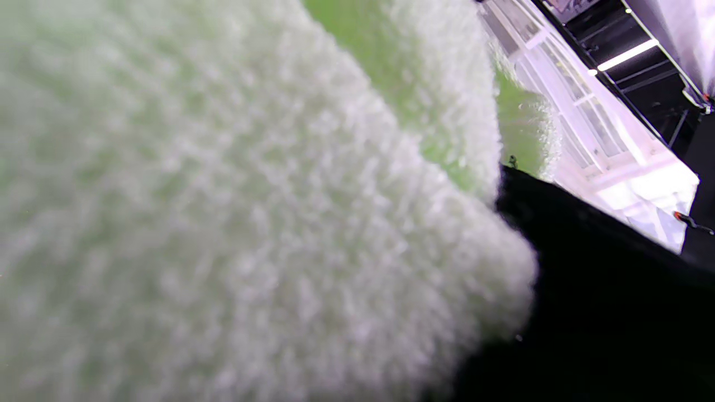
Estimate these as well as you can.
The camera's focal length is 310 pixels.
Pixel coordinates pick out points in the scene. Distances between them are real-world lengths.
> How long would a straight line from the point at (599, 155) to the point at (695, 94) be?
About 79.6 cm
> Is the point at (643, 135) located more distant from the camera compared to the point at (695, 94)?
No
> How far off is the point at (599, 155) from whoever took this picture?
About 82.4 cm
